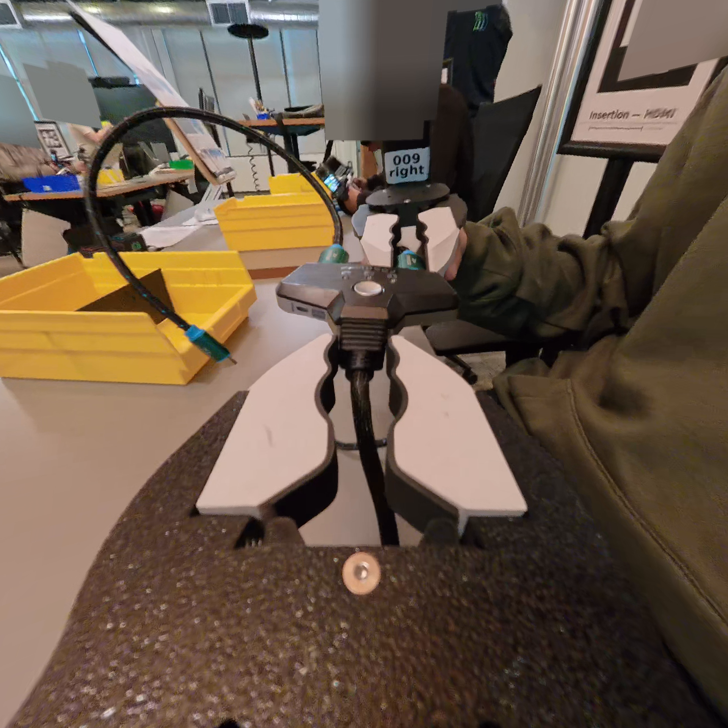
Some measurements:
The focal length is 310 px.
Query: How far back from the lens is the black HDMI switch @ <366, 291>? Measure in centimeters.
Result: 15
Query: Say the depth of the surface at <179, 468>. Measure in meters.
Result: 0.07
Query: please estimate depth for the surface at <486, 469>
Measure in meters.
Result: 0.07
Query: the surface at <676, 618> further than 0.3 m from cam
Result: No.
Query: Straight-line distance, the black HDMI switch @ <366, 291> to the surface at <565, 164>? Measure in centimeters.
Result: 385
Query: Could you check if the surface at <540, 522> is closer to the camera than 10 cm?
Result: Yes.
